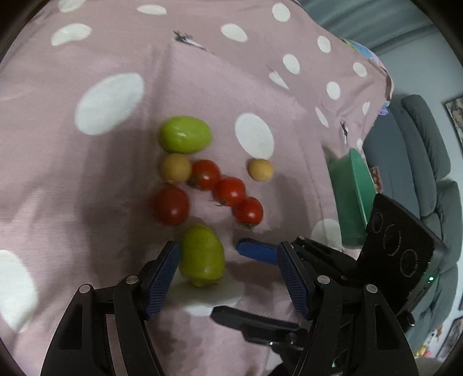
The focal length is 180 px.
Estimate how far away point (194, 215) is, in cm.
15.3
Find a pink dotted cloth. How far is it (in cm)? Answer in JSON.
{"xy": [132, 67], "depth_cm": 12.1}
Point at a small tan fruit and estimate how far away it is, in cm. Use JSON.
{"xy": [259, 169], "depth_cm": 19.1}
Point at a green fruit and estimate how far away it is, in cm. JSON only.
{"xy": [184, 135], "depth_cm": 13.3}
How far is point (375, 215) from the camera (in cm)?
11.7
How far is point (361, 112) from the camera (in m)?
0.503
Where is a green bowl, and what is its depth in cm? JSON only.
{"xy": [352, 184], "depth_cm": 22.3}
